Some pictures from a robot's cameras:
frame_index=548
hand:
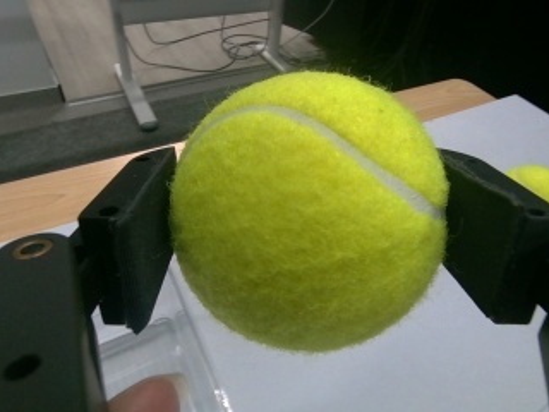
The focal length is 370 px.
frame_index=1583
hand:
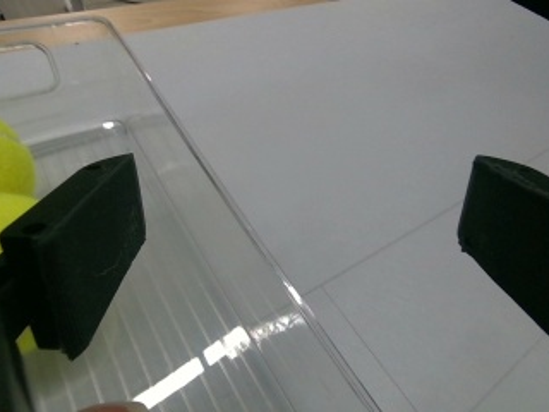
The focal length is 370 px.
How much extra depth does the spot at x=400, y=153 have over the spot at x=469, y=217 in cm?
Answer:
20.3
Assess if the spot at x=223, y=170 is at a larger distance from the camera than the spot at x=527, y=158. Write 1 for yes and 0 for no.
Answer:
0
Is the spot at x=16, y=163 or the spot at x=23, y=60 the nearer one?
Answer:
spot at x=16, y=163
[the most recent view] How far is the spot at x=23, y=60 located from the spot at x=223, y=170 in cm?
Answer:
20.4
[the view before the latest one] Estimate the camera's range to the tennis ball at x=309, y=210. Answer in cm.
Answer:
7.8
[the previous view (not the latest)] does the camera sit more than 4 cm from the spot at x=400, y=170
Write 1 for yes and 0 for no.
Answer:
1
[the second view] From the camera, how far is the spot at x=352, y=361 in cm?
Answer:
18.5
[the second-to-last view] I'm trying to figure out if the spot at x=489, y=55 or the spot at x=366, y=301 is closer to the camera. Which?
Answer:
spot at x=366, y=301
